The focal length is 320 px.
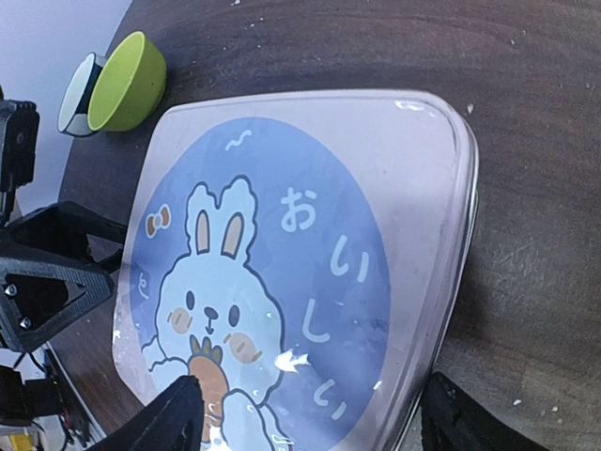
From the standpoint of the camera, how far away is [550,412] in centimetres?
10.2

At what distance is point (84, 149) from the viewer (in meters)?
0.40

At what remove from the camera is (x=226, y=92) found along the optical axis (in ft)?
0.79

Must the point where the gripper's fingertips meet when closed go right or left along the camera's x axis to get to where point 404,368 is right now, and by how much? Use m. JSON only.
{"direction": "right", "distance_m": 0.029}

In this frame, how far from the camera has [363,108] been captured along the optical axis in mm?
104

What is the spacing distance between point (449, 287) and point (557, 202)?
87mm

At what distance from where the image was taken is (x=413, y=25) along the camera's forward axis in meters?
0.17

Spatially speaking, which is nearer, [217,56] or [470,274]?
[470,274]

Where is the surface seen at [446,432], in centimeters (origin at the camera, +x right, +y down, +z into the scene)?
(4.1, 6.0, 7.2)

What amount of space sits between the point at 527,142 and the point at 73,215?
0.924 feet

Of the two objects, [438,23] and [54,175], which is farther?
[54,175]

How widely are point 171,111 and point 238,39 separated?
0.12 metres

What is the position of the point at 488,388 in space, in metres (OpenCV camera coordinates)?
(0.088, 0.079, 0.122)

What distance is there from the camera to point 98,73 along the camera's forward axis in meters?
0.30

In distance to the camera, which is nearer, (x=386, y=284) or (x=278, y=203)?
(x=386, y=284)

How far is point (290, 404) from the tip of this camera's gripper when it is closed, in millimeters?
23

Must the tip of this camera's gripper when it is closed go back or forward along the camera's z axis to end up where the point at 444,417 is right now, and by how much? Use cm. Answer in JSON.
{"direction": "back", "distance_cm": 1.9}

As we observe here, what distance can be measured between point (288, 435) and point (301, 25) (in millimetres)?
256

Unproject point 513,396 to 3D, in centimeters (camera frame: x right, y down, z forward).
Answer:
(9.9, 8.3, 11.4)

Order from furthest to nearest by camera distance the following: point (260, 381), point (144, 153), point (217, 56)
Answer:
point (144, 153), point (217, 56), point (260, 381)

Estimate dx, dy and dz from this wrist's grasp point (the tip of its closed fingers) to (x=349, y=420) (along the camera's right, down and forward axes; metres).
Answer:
(0.014, 0.013, 0.002)

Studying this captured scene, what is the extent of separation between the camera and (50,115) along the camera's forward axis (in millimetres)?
431

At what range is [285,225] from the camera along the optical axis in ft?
0.39

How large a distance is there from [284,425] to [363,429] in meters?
0.04

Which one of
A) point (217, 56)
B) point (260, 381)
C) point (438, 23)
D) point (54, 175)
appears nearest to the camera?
point (260, 381)

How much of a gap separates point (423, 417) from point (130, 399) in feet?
1.01

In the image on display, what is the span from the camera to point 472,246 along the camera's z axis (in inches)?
5.41
